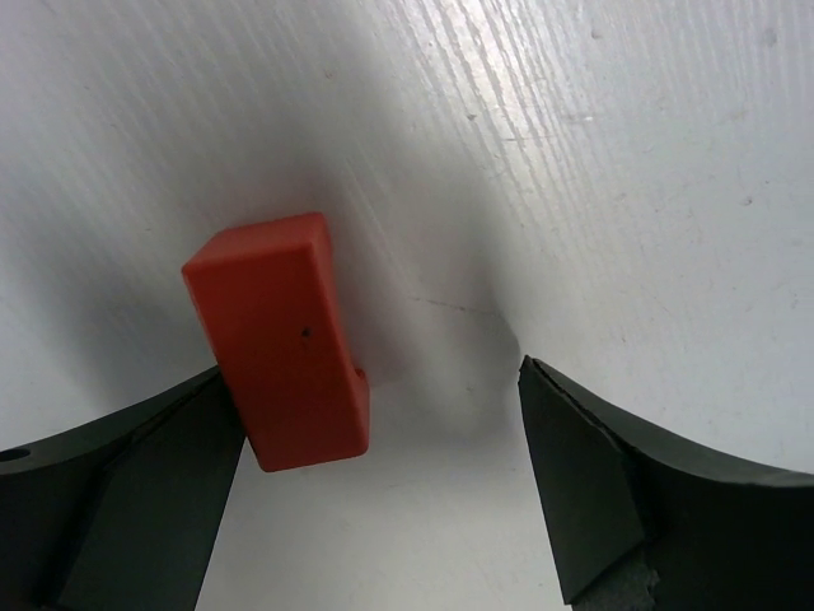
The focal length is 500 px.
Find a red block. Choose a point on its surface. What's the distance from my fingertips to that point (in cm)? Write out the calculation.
Where the fingertips would meet: pixel (386, 368), depth ≈ 14.9 cm
Red block: pixel (261, 287), depth ≈ 11.0 cm
Ahead = object depth - fingertip depth = 11.0 - 14.9 = -3.9 cm
Right of the fingertips ≈ -2.6 cm
Down from the fingertips ≈ -2.2 cm
Distance = √(ahead² + right² + down²) = √((-3.9)² + (-2.6)² + (-2.2)²) = 5.2 cm
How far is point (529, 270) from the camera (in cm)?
14.4
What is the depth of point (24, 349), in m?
0.14
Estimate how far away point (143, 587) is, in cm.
8.8
